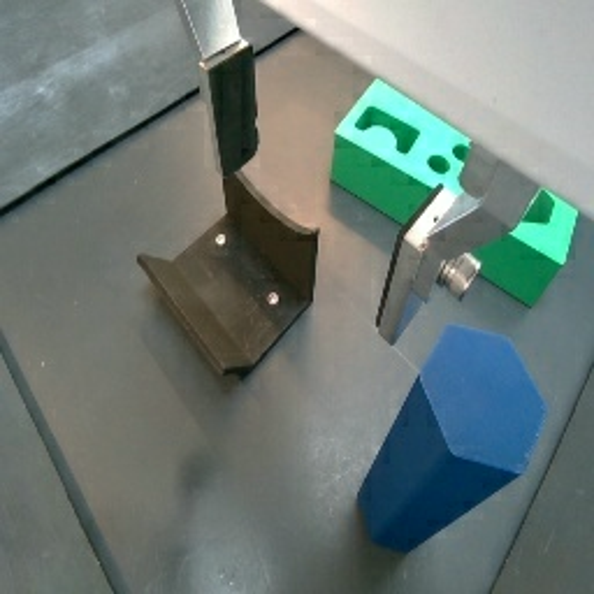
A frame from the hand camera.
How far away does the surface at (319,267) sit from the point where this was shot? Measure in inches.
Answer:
Depth: 14.4 in.
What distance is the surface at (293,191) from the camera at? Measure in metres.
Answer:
Its depth is about 0.413 m.
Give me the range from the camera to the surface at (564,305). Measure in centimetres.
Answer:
The camera is 34.9 cm from the surface at (564,305).
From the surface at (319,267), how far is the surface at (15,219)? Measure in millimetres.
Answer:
My estimate is 331 mm.
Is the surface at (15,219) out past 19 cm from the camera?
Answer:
Yes
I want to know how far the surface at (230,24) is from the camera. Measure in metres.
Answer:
Its depth is about 0.134 m.
